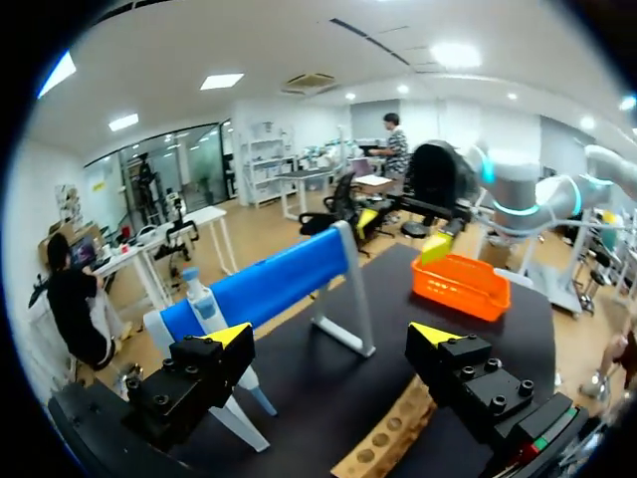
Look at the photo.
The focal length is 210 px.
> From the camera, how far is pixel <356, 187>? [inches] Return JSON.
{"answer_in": 77.8}
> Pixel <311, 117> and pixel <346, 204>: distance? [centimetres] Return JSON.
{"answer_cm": 424.0}
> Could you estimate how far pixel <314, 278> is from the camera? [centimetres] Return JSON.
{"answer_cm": 28.3}
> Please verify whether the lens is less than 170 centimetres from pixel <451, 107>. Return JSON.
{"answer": false}
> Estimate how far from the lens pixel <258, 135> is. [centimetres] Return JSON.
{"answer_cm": 393.6}
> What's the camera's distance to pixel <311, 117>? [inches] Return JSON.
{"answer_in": 185.3}
